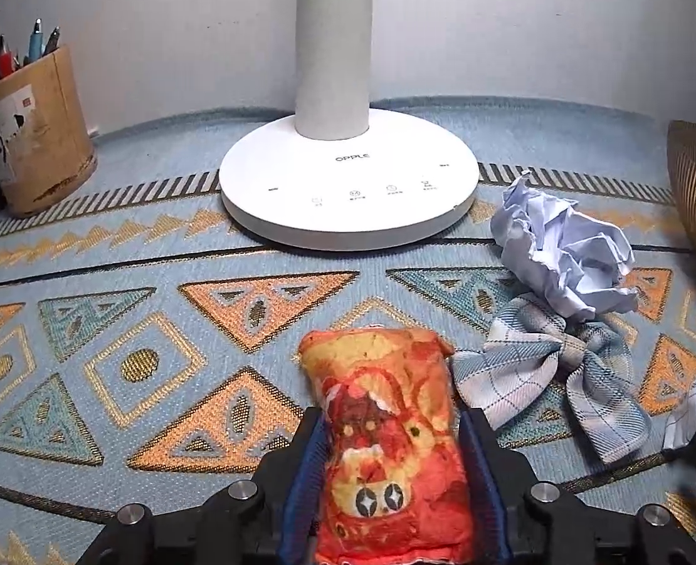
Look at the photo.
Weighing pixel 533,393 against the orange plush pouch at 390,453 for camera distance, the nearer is the orange plush pouch at 390,453.
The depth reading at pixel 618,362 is 4.8 inches.
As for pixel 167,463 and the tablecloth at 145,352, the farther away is the tablecloth at 145,352.
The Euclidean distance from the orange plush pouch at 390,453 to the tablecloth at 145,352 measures 4.4 inches.
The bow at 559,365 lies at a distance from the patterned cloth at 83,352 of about 8.1 inches.
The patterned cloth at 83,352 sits 5.8 inches from the camera.
